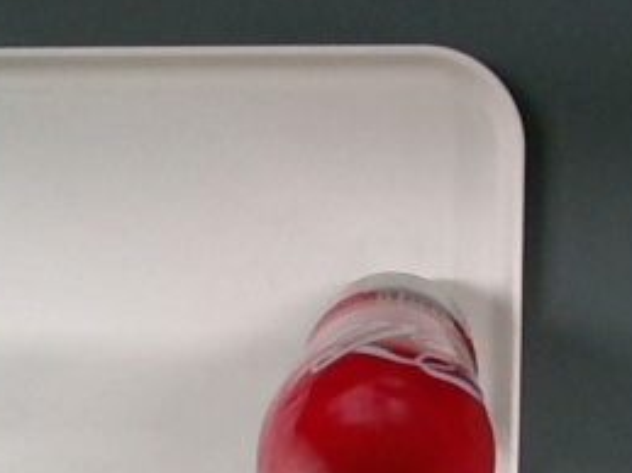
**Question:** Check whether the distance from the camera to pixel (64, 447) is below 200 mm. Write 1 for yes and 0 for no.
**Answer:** 0

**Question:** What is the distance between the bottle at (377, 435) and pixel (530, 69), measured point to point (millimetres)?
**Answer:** 187

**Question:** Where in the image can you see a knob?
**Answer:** Can't see any knob

